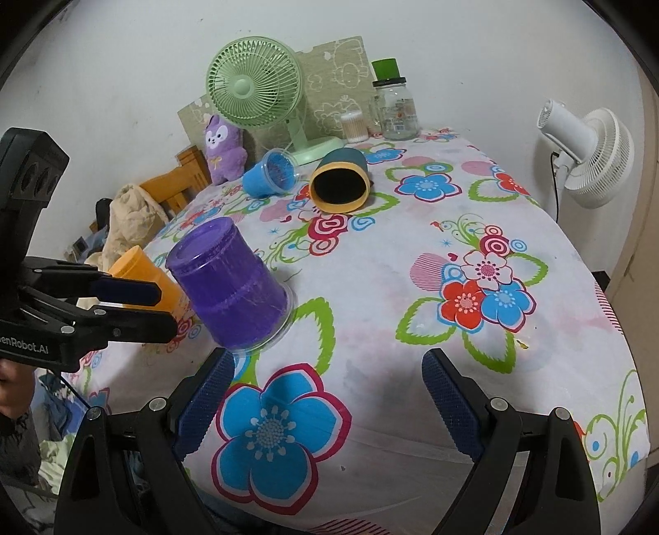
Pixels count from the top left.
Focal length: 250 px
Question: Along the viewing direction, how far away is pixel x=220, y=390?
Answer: 3.7 in.

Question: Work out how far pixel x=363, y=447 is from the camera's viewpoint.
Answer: That's 4.1 in.

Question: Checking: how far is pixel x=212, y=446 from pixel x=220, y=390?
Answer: The distance is about 2.6 in.

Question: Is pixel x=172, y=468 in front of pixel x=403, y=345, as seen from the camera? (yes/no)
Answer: yes

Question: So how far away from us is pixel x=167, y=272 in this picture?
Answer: Its depth is about 12.8 in.

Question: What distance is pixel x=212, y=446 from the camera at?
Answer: About 4.7 in.

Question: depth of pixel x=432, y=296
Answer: The camera is 6.3 in from pixel x=432, y=296.

